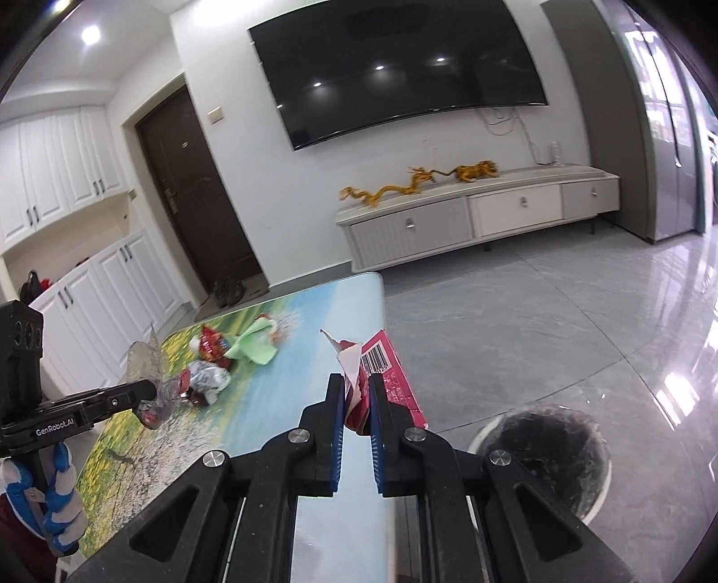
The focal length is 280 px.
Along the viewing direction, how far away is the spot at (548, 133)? 1.15 m
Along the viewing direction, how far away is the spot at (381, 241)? 1.29 m
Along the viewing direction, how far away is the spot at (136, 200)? 1.73 m
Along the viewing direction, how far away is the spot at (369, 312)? 0.40 m
